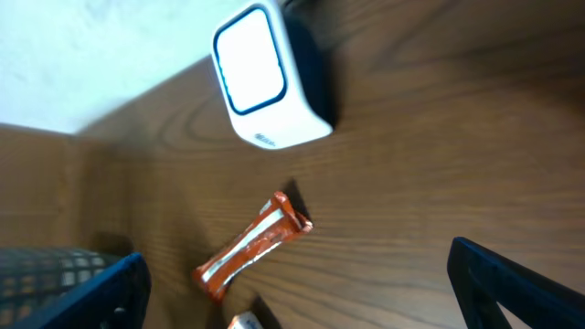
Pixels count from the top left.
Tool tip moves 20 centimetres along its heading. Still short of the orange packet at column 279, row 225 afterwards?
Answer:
Nope
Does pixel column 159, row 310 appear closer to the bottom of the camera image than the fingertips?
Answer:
Yep.
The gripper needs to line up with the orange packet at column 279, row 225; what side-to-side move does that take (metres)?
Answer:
It's 0.011 metres to the left.
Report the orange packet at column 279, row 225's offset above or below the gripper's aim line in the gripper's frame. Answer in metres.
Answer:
Move 0.106 metres down.
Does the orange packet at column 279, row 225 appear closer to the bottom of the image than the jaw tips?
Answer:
Nope.
